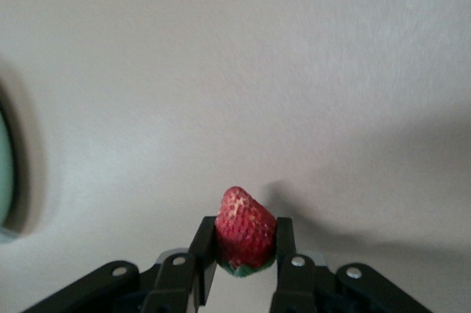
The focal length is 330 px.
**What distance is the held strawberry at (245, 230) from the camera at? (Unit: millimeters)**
roughly 139 mm

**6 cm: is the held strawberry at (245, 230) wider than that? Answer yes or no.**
no

